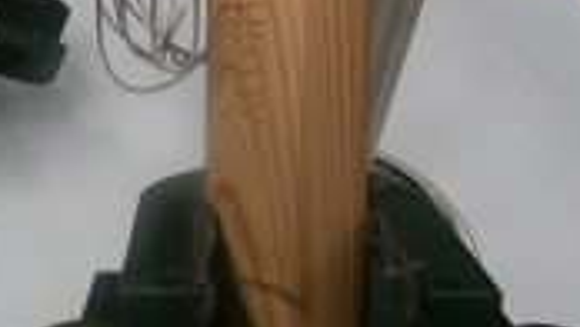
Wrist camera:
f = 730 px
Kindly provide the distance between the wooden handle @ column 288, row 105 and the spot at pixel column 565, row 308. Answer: 11.2 inches
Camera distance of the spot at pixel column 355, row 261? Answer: 3.7 inches
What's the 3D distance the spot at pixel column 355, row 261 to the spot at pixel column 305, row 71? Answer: 1.0 inches
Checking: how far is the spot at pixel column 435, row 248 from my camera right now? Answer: 3.4 inches
